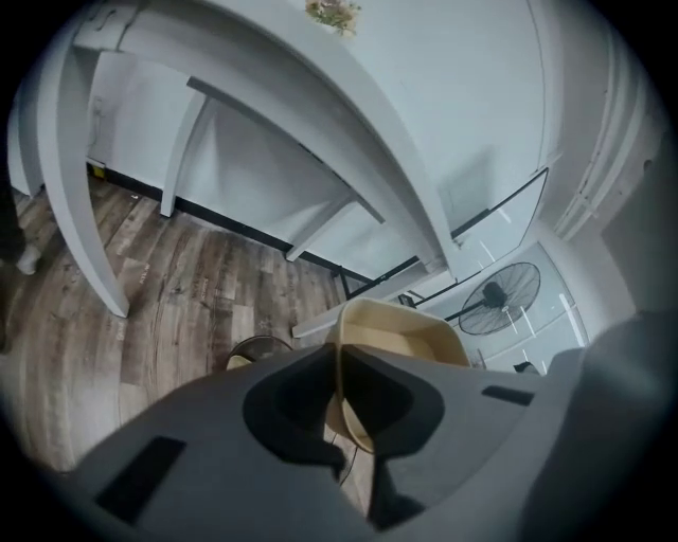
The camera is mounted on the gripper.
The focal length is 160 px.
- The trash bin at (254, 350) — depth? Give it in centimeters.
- 60 centimeters
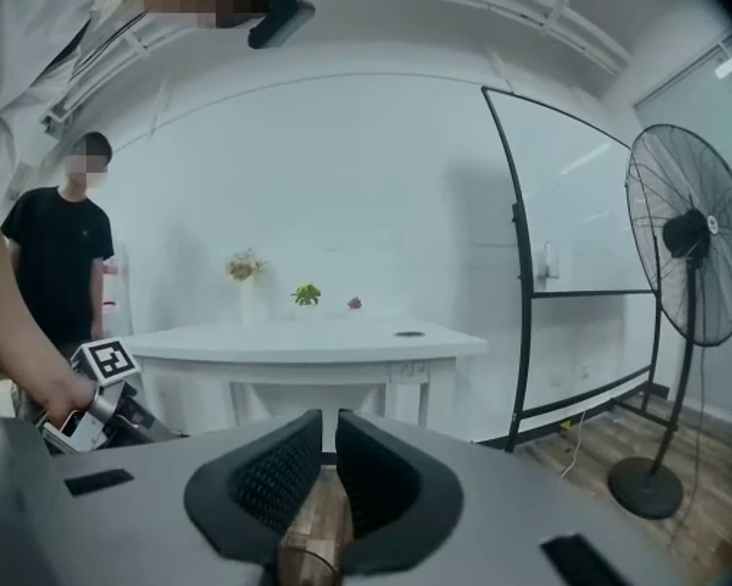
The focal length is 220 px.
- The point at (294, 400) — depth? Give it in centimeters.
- 95 centimeters
